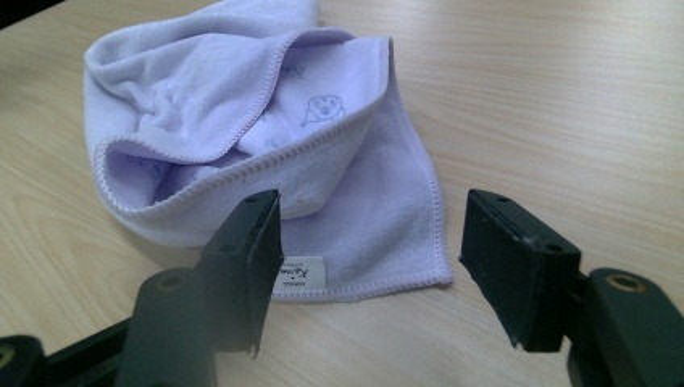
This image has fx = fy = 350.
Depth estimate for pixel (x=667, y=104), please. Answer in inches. 8.5 in
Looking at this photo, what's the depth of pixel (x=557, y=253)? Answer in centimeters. 6.6 cm
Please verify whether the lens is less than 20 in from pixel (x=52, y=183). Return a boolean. True
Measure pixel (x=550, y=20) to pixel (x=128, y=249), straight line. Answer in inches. 14.3 in
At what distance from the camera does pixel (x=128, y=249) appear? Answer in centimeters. 20.7 cm
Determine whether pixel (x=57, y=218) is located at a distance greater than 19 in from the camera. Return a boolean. False
